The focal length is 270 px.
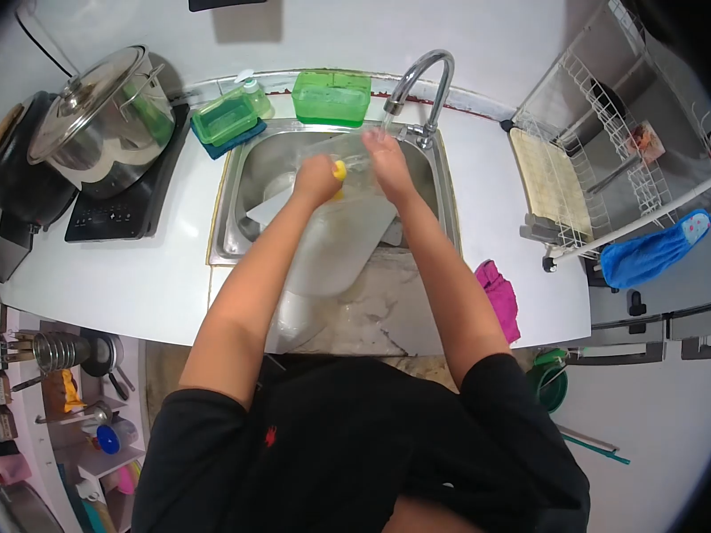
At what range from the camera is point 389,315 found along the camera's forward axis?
44.9 cm

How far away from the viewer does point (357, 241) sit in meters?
0.489

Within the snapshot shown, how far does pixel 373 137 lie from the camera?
37.2 cm

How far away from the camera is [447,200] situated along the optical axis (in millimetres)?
525

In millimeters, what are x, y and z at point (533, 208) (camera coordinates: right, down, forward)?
(436, -145, 548)

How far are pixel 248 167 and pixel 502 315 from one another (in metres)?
0.585

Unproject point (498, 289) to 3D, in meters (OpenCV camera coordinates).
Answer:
(0.264, 0.039, 0.451)

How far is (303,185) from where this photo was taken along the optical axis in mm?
385

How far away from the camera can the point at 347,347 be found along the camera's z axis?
43.1 centimetres

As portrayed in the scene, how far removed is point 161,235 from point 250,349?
14.28 inches

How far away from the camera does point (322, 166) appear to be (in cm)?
41.1

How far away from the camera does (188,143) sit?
49.8 cm

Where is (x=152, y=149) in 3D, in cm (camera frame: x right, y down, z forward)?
(-40.3, -25.0, 40.2)

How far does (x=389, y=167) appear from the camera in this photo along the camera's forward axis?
34.2 cm
